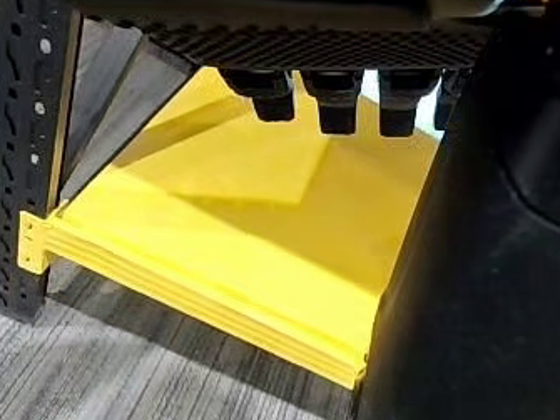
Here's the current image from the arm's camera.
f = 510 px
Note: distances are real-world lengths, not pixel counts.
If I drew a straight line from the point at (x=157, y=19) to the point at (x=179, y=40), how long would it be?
roughly 0.7 inches
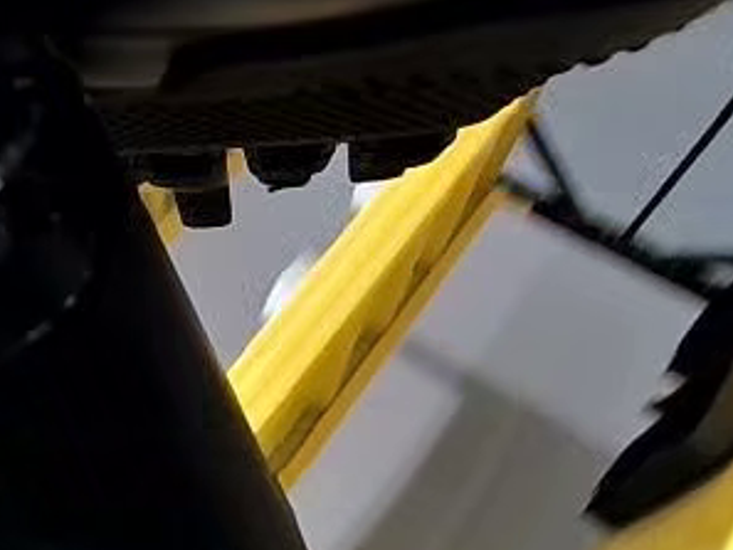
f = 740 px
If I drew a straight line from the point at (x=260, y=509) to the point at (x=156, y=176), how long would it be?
roughly 1.9 inches
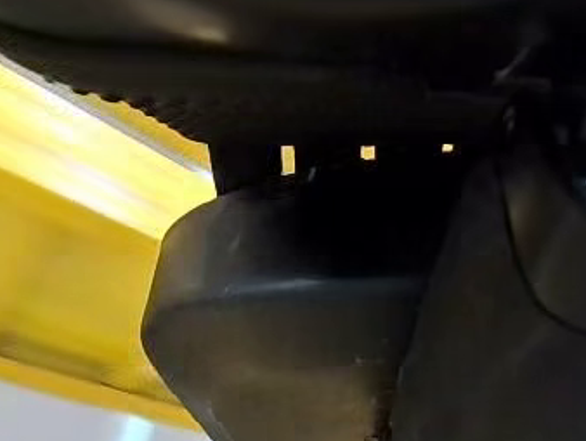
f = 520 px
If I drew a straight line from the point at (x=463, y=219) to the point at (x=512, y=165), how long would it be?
roughly 0.4 inches
